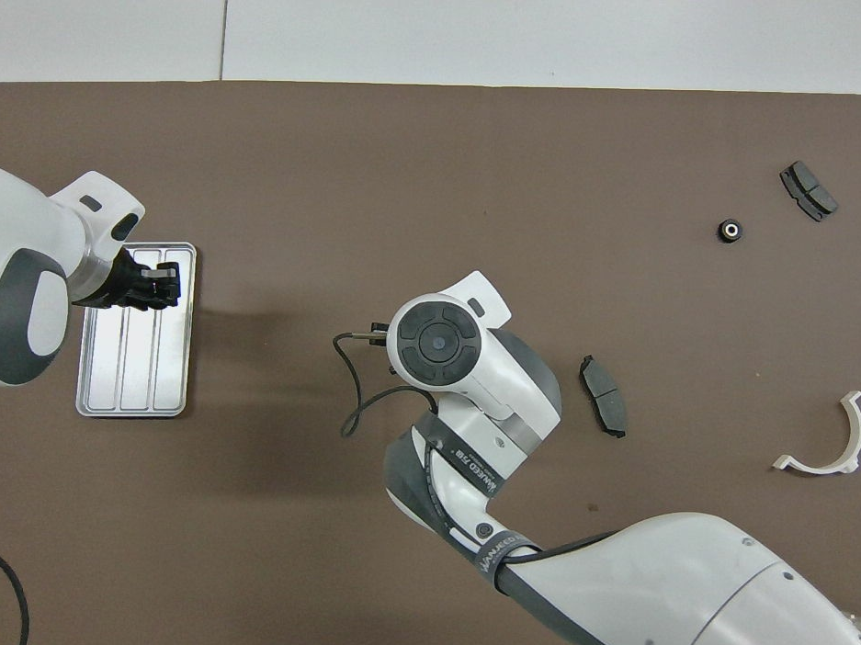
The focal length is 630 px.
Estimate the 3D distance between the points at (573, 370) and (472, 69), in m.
0.471
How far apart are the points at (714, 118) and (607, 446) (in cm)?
50.6
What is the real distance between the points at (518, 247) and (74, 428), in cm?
65.5
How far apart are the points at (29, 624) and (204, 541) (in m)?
0.247
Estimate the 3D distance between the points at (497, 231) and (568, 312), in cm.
15.3
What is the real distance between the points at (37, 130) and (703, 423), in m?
1.048
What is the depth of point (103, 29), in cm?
94.2
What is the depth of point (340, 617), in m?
0.824
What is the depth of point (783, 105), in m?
0.929
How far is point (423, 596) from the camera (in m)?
0.830
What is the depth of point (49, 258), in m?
0.533
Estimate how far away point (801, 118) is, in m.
0.928
